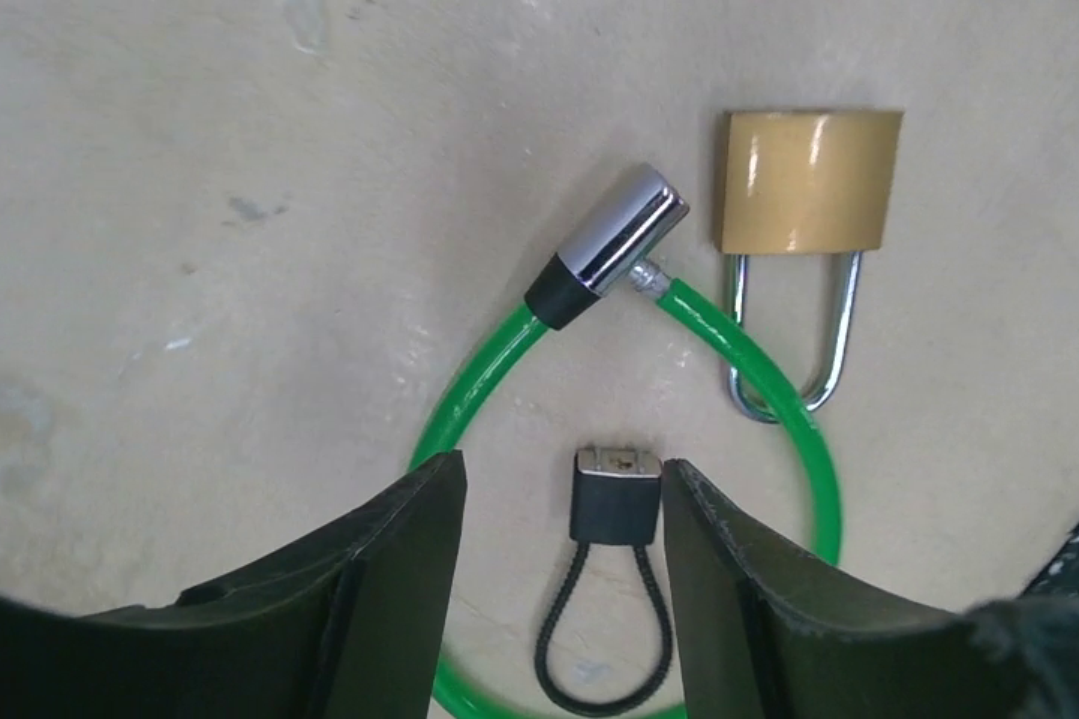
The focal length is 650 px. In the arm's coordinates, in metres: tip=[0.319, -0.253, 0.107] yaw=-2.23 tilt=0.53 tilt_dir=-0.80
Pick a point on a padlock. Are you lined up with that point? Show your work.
Padlock: pixel (808, 173)
Spot straight below the gripper: (550, 355)
Gap right in the image ~ 0.081 m
Gap up in the image ~ 0.065 m
Image right, in the arm's axes = (cos(yaw), sin(yaw)) = (cos(-2.23), sin(-2.23)) = (-0.612, -0.790)
Image up, in the arm's axes = (-sin(yaw), cos(yaw)) = (0.790, -0.612)
Move = gap right * image right + gap up * image up = 0.081 * (-0.612, -0.790) + 0.065 * (0.790, -0.612) = (0.002, -0.104) m
Goal = tip + move = (0.319, -0.253) + (0.002, -0.104) = (0.321, -0.357) m
Length of the move = sqrt(0.002**2 + (-0.104)**2) = 0.104 m
Lined up (within 0.02 m)? 0.104 >= 0.02, so no
